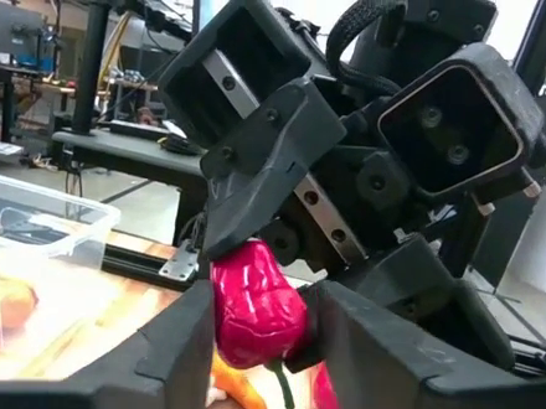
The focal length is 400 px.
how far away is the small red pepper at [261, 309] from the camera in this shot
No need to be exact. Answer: Around 10 centimeters
